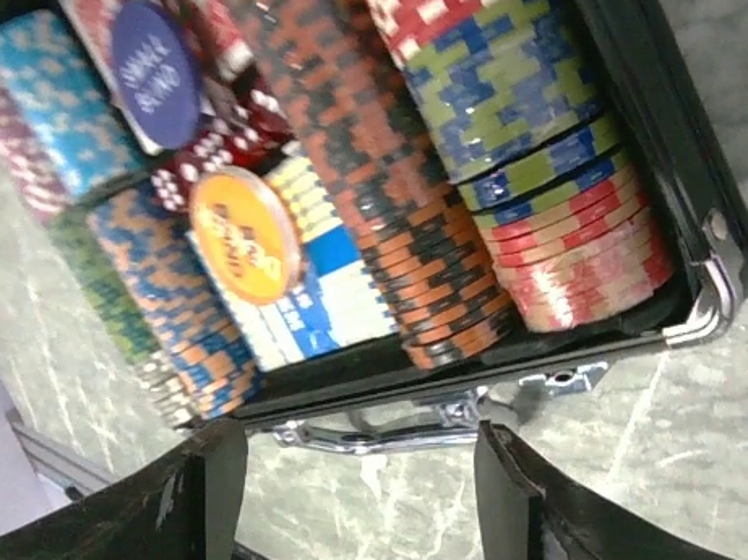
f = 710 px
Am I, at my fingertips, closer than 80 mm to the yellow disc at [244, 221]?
no
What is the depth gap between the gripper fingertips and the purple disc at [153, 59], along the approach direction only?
136 mm
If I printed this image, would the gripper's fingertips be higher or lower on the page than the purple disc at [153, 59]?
lower
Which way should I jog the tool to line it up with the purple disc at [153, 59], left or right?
left
